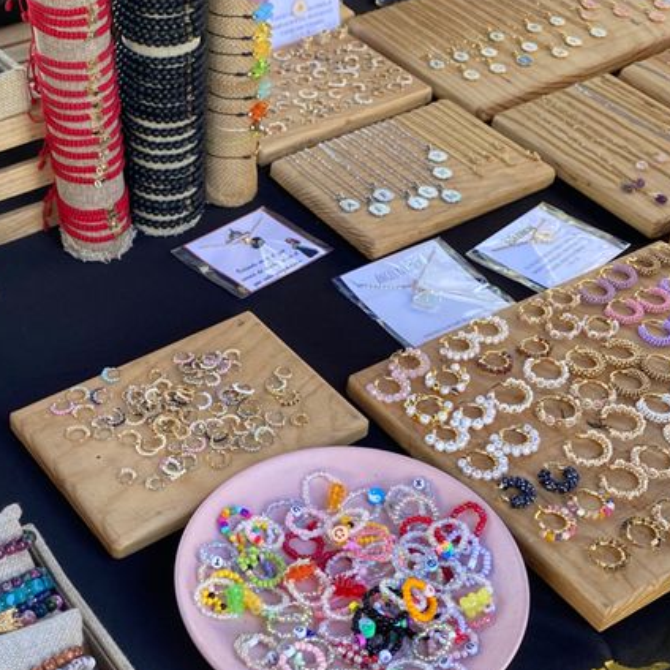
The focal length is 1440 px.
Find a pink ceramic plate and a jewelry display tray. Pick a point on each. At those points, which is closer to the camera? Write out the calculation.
Pink ceramic plate: at (351, 476), depth: about 88.7 cm
Jewelry display tray: at (511, 18), depth: about 129.9 cm
Compare the depths: 88.7 < 129.9
Answer: pink ceramic plate
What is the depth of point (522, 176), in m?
1.125
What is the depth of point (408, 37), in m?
1.272
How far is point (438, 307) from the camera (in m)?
1.037
